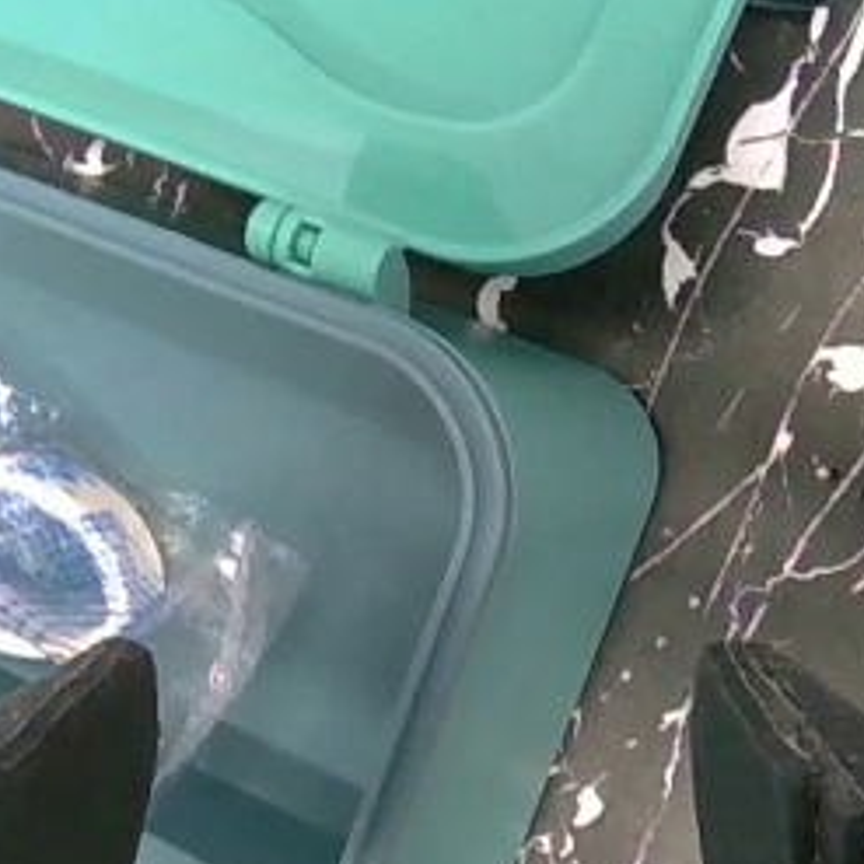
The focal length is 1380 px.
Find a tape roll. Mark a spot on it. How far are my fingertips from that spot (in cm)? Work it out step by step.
Where the fingertips would meet: at (420, 665), depth ≈ 14.9 cm
Tape roll: at (29, 550), depth ≈ 20.0 cm
Forward = object depth − fingertip depth = 20.0 − 14.9 = 5.1 cm
Right of the fingertips ≈ -6.0 cm
Down from the fingertips ≈ -1.1 cm
Straight-line distance = √(forward² + right² + down²) = √(5.1² + (-6.0)² + (-1.1)²) = 8.0 cm
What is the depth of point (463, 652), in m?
0.173
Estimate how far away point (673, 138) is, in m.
0.175
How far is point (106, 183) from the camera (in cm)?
21.5
